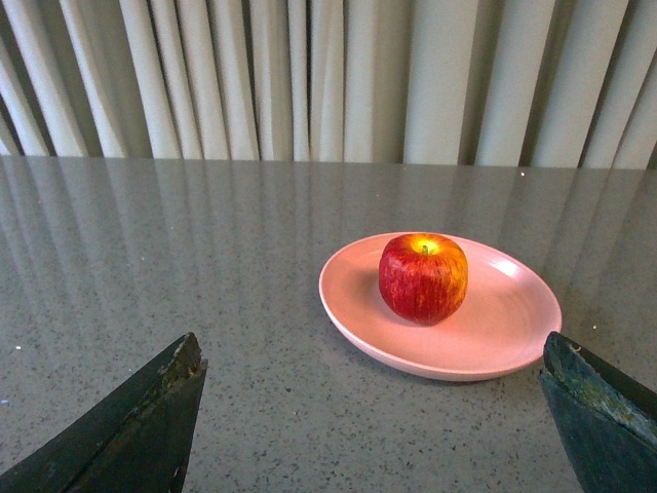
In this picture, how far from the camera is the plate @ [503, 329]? about 33.0 centimeters
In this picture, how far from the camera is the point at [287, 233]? about 49.0 centimeters
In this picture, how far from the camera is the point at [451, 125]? about 69.0 centimeters
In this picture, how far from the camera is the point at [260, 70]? about 64.2 centimeters
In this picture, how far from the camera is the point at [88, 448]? about 6.4 centimeters
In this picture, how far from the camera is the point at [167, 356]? about 8.5 centimeters
